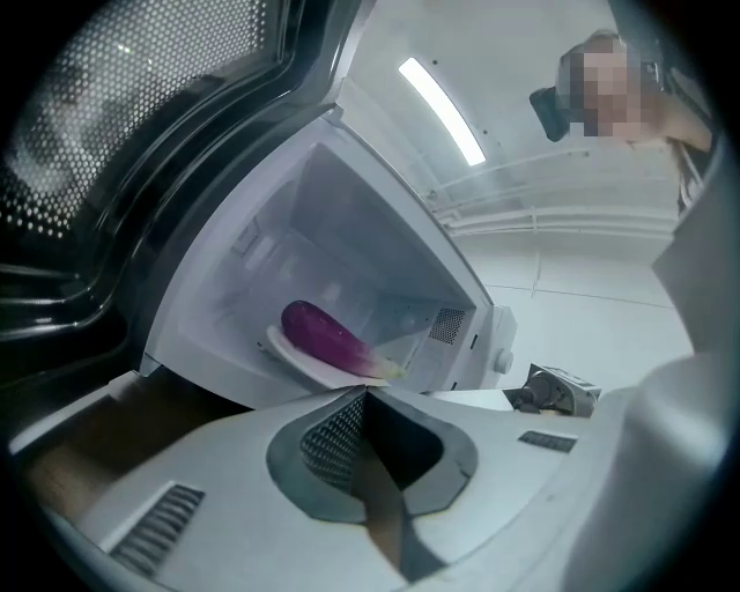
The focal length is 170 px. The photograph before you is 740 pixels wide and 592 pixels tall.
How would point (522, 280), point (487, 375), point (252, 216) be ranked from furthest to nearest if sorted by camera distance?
point (522, 280), point (487, 375), point (252, 216)

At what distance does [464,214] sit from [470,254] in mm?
708

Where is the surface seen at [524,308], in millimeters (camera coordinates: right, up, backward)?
(1692, -130, -1555)

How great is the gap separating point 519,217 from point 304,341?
2536mm

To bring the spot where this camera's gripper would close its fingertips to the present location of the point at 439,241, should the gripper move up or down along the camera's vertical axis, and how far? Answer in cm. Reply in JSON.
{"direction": "up", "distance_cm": 11.5}

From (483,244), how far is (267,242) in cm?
294.3

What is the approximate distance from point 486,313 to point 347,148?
28.9 cm

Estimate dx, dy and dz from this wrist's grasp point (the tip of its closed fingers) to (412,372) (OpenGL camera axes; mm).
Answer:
(58, -69, -150)

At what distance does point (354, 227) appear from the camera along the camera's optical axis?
227 mm

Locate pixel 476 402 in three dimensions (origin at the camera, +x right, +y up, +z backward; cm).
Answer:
(7.7, -7.8, -10.3)

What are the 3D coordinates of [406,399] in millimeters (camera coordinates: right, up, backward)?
(19, -55, -83)

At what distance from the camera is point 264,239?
0.900 ft

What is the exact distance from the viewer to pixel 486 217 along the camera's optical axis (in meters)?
1.94

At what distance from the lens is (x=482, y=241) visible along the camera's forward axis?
7.948 ft

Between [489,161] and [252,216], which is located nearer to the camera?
[252,216]

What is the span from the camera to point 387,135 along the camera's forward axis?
2.05 meters

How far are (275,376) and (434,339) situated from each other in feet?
0.75

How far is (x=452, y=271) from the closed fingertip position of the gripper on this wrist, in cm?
15.2

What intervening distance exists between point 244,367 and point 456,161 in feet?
9.81

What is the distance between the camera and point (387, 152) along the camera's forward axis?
7.565ft

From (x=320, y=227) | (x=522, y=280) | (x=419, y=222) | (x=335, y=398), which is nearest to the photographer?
(x=335, y=398)

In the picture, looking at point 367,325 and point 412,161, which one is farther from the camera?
point 412,161

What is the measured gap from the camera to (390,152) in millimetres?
2293

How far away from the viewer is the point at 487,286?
201.8 centimetres

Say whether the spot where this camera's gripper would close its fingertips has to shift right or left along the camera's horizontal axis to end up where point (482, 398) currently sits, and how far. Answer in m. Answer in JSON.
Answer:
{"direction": "right", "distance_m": 0.076}

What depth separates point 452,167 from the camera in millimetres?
2053

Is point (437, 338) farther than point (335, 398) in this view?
Yes
